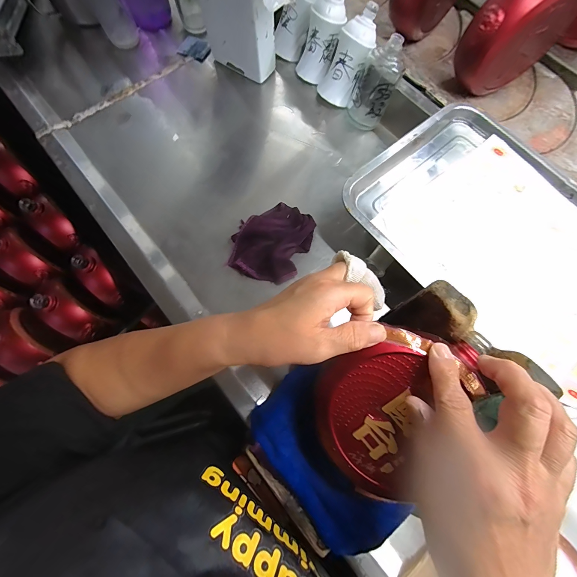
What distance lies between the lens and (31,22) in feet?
1.619

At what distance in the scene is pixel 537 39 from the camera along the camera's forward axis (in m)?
0.363

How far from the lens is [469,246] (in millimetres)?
340

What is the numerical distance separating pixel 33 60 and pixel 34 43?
0.119 feet

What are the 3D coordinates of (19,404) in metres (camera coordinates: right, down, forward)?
(-0.208, 0.090, 0.215)

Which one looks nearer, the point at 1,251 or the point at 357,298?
the point at 357,298

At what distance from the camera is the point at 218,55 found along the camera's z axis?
470mm

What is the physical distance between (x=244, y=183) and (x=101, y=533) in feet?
1.961

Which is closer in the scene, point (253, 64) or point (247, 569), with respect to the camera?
point (247, 569)

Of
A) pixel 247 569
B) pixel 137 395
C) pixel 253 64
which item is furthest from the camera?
pixel 253 64

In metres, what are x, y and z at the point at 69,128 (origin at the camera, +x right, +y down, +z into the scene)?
(-0.348, -0.254, 0.442)

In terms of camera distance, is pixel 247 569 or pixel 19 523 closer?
pixel 19 523

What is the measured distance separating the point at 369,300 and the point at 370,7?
434 millimetres

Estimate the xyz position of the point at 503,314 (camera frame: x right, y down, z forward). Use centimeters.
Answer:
(24.0, 2.9, 31.0)

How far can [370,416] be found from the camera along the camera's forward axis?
8.84 inches

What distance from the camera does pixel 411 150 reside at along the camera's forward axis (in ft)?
1.210

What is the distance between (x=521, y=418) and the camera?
0.527 feet

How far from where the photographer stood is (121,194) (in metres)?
0.509

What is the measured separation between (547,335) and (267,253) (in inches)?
12.87

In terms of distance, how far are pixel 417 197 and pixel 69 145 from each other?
20.53 inches

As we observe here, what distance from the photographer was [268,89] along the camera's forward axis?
50.2cm

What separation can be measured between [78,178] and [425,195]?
1.609 feet

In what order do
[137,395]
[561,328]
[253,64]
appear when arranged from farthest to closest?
[253,64]
[561,328]
[137,395]
